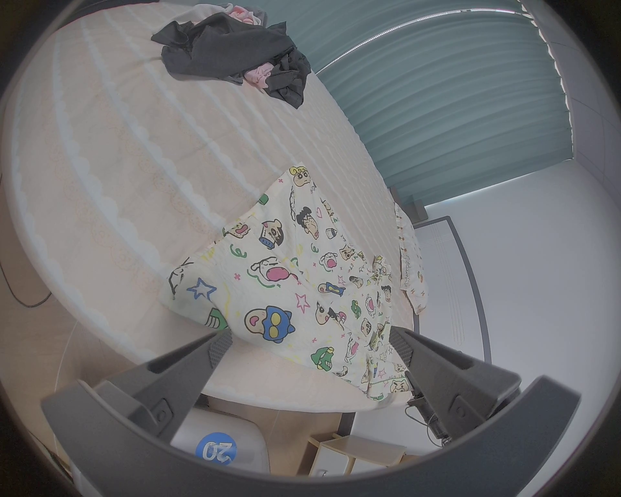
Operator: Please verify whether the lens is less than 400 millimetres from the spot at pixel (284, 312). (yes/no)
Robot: Yes
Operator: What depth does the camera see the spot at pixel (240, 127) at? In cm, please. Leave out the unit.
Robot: 23.6
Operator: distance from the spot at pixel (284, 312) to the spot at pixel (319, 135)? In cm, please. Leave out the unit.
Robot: 53.3
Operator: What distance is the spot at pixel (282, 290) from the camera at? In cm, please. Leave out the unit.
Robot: 20.4
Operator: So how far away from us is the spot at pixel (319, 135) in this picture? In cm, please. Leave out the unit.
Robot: 48.2
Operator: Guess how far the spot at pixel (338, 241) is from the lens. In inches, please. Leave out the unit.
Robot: 15.0
